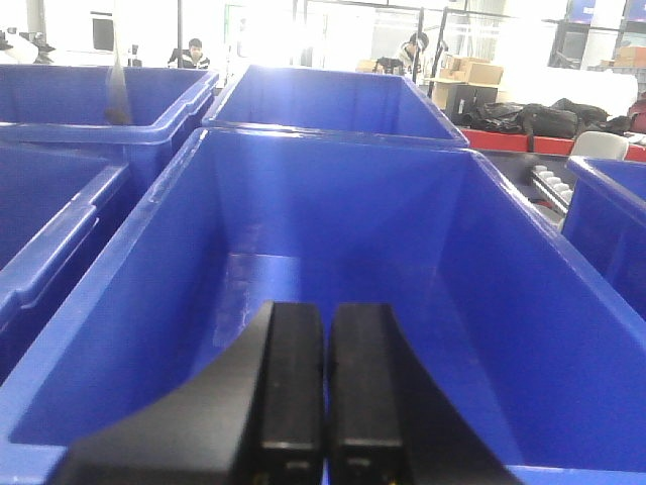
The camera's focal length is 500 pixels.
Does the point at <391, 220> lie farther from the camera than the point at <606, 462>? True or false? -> true
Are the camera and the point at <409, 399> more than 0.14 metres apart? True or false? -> false
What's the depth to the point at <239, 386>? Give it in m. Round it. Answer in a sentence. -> As far as I can tell, the point at <239, 386> is 0.08 metres from the camera.
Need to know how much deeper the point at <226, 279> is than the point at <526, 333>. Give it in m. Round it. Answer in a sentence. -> Measured from the camera, the point at <226, 279> sits behind the point at <526, 333> by 0.18 metres.
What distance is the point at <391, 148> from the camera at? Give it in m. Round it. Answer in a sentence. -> The range from the camera to the point at <391, 148> is 0.61 metres.
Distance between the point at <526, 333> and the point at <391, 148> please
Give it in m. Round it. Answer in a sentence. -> The distance from the point at <526, 333> to the point at <391, 148> is 0.27 metres.
